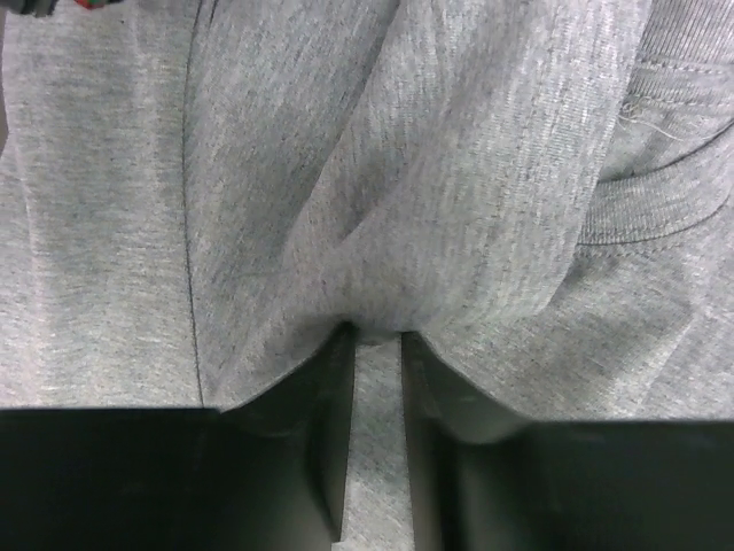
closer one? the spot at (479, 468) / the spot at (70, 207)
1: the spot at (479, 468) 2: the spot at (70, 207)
1
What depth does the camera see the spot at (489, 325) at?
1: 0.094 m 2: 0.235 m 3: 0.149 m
3
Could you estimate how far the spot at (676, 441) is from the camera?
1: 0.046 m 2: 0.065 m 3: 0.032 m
3
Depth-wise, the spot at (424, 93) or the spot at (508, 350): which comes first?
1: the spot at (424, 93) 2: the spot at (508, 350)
1
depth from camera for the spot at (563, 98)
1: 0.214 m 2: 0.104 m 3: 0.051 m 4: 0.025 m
2
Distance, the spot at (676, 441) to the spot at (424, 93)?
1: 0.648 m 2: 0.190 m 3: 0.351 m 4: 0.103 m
4
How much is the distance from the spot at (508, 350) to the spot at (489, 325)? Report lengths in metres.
0.011 m.
